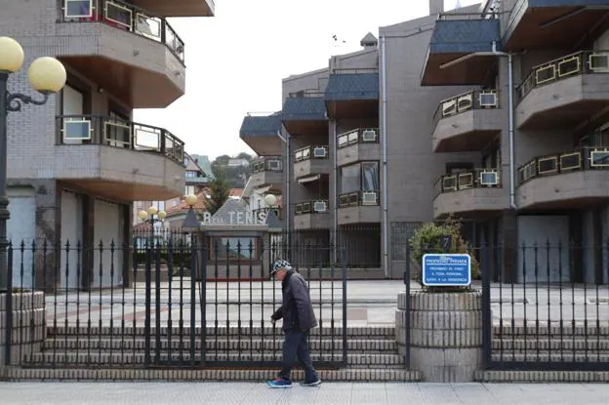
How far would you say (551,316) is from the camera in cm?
1686

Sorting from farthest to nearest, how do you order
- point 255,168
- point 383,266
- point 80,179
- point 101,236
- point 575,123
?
point 255,168, point 383,266, point 575,123, point 101,236, point 80,179

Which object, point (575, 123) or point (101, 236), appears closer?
point (101, 236)

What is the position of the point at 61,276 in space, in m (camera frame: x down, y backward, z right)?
(2.13, -26.20, -6.96)

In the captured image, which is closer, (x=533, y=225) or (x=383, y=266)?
(x=533, y=225)

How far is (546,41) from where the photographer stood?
35.8 metres

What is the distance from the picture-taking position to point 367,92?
4866cm

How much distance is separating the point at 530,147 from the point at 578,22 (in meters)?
5.92

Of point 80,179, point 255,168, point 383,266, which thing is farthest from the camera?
point 255,168

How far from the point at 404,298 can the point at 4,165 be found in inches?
229

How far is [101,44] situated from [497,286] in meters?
16.0

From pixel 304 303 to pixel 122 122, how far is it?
16.0 metres

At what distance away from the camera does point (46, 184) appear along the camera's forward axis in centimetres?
2497

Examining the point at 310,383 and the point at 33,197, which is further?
the point at 33,197

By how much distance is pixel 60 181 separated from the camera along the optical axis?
82.8 ft

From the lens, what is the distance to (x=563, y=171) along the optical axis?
32375 millimetres

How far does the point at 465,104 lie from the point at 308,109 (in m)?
19.0

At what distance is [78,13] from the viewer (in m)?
25.0

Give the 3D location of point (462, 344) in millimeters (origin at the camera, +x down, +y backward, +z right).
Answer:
(1849, -11922, 2059)

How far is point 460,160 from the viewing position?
1847 inches

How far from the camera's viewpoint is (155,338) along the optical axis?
12648 mm

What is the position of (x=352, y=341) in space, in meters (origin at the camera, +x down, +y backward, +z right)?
(1.98, -13.04, 0.69)

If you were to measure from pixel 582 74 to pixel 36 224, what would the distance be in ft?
61.2
